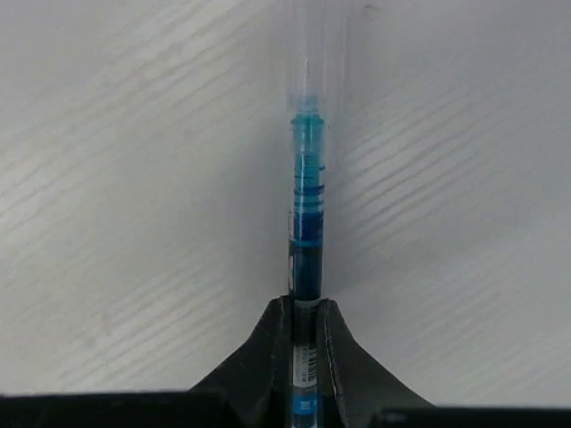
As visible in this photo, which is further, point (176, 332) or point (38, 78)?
point (176, 332)

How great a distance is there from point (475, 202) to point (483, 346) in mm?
53

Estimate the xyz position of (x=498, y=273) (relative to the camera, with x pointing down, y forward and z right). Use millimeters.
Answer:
(19, 159, 70)

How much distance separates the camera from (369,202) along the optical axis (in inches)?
5.92

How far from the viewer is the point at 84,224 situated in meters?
0.15

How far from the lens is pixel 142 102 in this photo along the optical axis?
0.460 feet

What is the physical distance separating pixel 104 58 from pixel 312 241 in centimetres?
7.5

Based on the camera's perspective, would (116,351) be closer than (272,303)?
No

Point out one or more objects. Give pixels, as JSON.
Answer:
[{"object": "clear cap", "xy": [317, 30]}]

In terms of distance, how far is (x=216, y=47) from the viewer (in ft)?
0.45

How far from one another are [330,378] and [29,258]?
110 millimetres

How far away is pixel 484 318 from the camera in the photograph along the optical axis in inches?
6.45

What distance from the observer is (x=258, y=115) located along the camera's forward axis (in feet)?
0.47

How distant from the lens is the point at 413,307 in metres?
0.16

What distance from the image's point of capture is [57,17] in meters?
0.13

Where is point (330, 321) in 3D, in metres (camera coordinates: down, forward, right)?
(0.026, 0.119, 0.011)

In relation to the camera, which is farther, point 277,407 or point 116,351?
point 116,351
